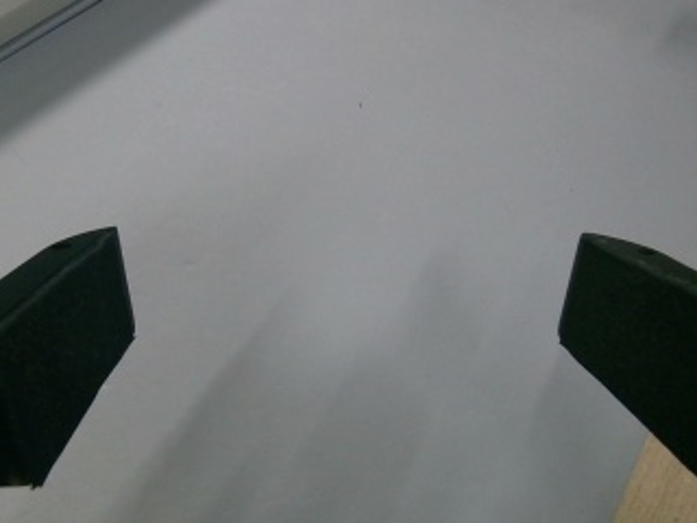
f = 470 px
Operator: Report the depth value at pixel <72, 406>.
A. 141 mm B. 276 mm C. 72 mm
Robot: C. 72 mm
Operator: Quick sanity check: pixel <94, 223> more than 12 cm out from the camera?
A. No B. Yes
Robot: B. Yes
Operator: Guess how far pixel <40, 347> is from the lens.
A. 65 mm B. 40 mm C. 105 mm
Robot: A. 65 mm
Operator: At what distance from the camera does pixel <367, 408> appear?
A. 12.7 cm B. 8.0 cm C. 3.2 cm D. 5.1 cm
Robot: A. 12.7 cm
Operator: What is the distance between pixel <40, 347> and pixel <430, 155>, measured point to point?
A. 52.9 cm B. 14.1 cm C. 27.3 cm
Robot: B. 14.1 cm
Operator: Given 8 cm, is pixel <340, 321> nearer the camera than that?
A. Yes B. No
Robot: B. No
